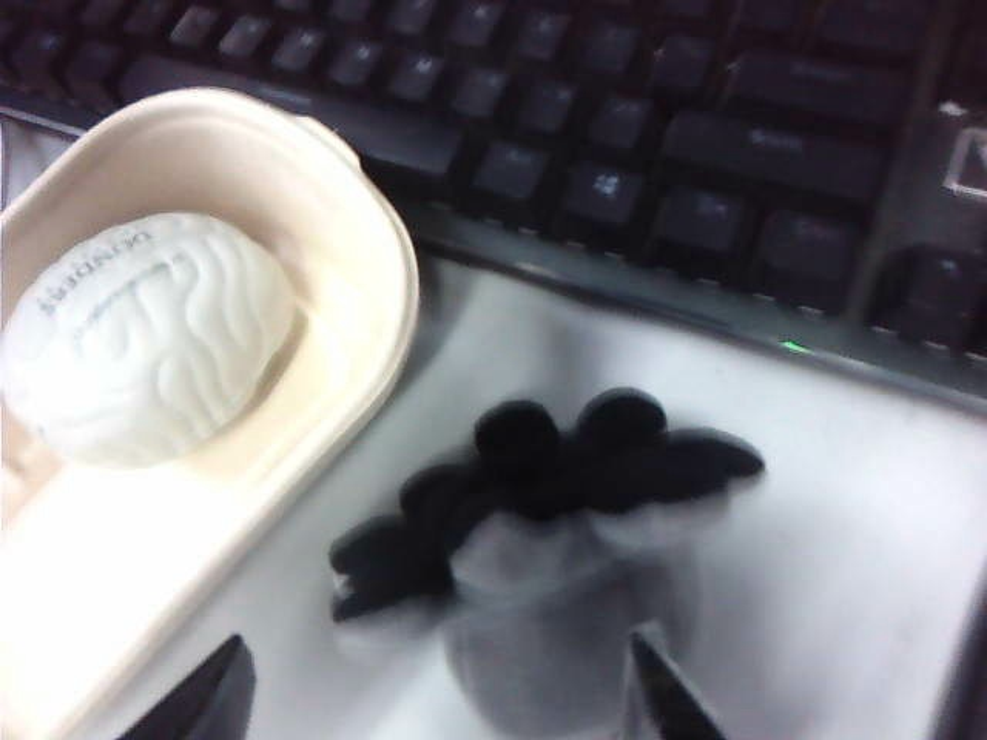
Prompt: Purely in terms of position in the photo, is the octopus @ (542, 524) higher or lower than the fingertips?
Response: higher

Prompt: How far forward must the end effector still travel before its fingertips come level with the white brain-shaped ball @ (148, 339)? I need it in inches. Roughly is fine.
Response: ~3in

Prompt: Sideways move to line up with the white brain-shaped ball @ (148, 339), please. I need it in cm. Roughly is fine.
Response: left by 7cm

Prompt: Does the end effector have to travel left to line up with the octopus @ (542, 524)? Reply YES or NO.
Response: NO

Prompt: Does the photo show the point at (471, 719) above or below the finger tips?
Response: below

